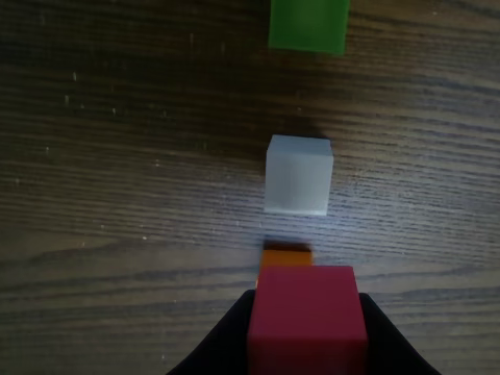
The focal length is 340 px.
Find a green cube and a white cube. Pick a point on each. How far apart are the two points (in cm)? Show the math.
Green cube: pixel (307, 26), depth: about 11.3 cm
White cube: pixel (300, 176), depth: about 13.2 cm
Offset across the image: about 5.0 cm
Depth offset = 13.2 - 11.3 = 1.9 cm
Distance = sqrt(offset across the image^2 + depth offset^2) = sqrt(5.0^2 + 1.9^2) = 5.3 cm
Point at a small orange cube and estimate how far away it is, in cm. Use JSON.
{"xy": [286, 255], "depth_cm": 17.5}
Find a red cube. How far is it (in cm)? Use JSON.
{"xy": [307, 303], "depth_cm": 8.2}
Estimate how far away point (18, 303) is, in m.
0.19
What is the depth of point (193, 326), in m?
0.20
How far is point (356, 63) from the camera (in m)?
0.14
